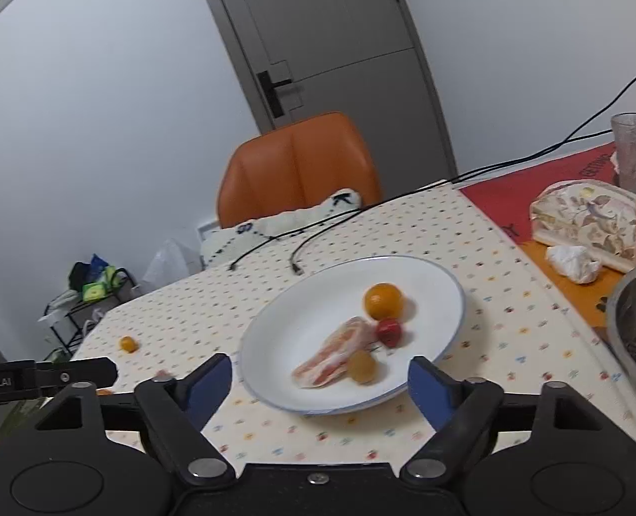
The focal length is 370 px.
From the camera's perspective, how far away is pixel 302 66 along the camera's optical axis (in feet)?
5.232

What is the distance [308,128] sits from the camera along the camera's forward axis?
976 mm

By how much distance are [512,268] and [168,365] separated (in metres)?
0.416

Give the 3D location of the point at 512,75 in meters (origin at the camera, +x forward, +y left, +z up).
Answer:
(0.961, -0.612, 0.584)

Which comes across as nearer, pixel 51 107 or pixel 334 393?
pixel 334 393

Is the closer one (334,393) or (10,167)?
(334,393)

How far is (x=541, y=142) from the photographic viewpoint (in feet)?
3.159

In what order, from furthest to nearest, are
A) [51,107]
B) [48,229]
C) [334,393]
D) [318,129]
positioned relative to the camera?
[48,229] → [51,107] → [318,129] → [334,393]

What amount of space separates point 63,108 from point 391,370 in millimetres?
2109

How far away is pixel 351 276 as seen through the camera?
401mm

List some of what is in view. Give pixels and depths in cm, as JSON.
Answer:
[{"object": "crumpled tissue", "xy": [572, 263], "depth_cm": 29.8}, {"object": "floral tissue holder", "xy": [594, 221], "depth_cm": 29.0}]

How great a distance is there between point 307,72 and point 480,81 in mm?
804

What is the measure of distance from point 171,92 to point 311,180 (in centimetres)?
110.2

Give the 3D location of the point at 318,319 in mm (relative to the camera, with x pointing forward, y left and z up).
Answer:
(387, -1, -64)

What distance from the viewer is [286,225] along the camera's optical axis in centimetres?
93.8

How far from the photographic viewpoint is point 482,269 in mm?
372

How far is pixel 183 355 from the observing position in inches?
17.16

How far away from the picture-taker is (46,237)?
1.826 meters
